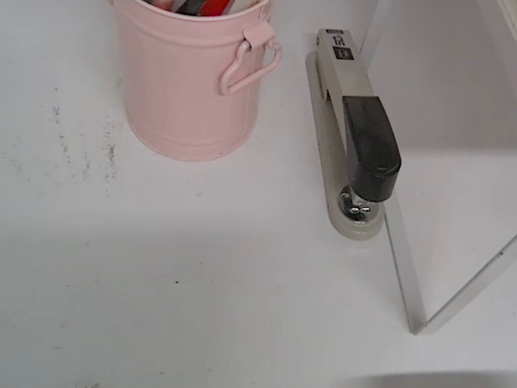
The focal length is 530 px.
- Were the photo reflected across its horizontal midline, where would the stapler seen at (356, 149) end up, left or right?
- Right.
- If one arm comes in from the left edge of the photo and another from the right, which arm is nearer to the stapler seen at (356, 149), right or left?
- Right.
